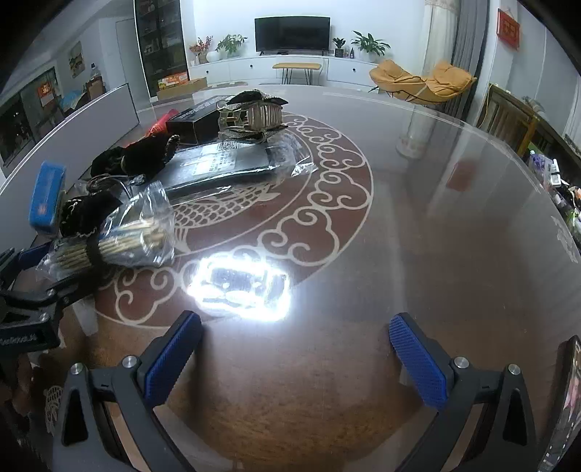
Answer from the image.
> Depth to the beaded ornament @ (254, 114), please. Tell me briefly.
Looks like 17.3cm.
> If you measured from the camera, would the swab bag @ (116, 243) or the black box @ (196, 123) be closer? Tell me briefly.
Pretty sure it's the swab bag.
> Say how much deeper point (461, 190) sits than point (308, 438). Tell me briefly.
The gap is 11.2cm.
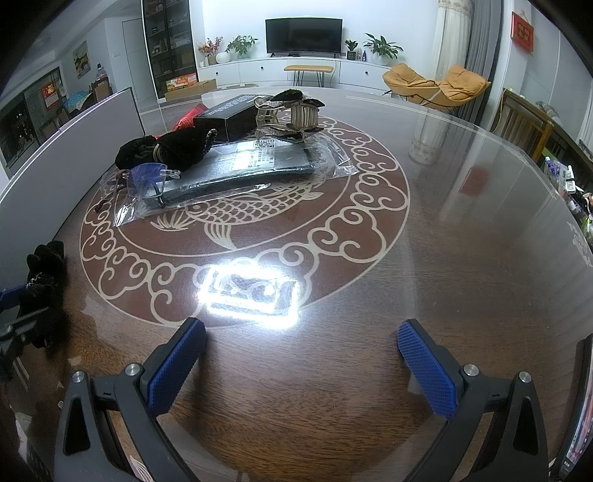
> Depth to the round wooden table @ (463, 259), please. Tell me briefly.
Looks like 14.1cm.
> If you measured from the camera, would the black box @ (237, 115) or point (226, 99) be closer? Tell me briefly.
Pretty sure it's the black box @ (237, 115).
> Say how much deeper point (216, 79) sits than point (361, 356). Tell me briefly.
The gap is 211.5cm.
